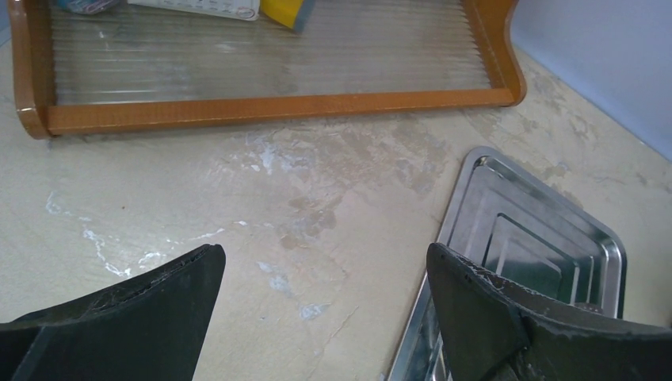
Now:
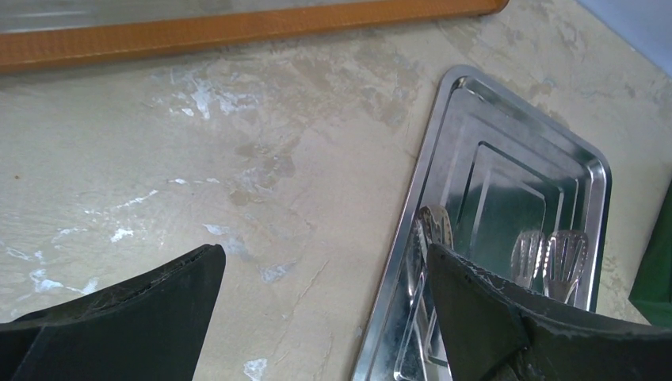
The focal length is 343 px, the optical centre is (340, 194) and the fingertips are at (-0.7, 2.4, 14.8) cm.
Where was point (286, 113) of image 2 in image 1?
[333, 175]
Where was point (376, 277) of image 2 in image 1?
[400, 327]
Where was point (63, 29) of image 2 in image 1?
[178, 101]
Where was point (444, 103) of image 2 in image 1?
[467, 177]
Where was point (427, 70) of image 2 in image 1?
[453, 148]
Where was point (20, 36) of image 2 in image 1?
[148, 105]
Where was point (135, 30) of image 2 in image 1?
[228, 104]
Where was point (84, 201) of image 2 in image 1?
[167, 231]
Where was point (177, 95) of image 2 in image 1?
[249, 154]
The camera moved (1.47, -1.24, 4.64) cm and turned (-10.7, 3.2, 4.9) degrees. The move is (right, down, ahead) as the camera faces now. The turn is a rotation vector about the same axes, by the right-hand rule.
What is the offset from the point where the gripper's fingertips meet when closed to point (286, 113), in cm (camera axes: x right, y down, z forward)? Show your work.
Match in image 1: (333, 175)
Lens distortion: small
Without the rotation = (333, 175) rotated by (10.7, -3.2, -4.9) degrees = (309, 111)
Parallax in x = 309 - 286 = 23 px
Pixels from centre = 309 - 340 = -31 px
Depth = (focal length * move right - pixels from centre * move ahead) / parallax = (343 * 1.47 - (-31) * 4.64) / 23 = (504.21 - (-143.84)) / 23 = 648.05 / 23 = 28.2 cm
Right of the camera = (x - centre x) * depth / focal length = (286 - 340) * 28.2 / 343 = -4.4 cm
Down from the camera = (y - centre y) * depth / focal length = (113 - 194) * 28.2 / 343 = -6.7 cm
Offset = (right, down, depth) - fingertips = (-4.4, -6.7, 28.2) - (-0.7, 2.4, 14.8) = (-3.7, -9.1, 13.4) cm
Is that point where the fingertips would close? no
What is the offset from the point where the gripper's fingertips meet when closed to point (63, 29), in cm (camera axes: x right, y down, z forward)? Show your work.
Match in image 1: (178, 101)
Lens distortion: small
Without the rotation = (178, 101) rotated by (10.7, -3.2, -4.9) degrees = (130, 41)
Parallax in x = 130 - 63 = 67 px
Pixels from centre = 130 - 340 = -210 px
Depth = (focal length * move right - pixels from centre * move ahead) / parallax = (343 * 1.47 - (-210) * 4.64) / 67 = (504.21 - (-974.4)) / 67 = 1478.61 / 67 = 22.1 cm
Right of the camera ≈ -18.2 cm
Down from the camera ≈ -10.7 cm
Offset = (right, down, depth) - fingertips = (-18.2, -10.7, 22.1) - (-0.7, 2.4, 14.8) = (-17.5, -13.1, 7.3) cm
Is that point where the fingertips would close? no
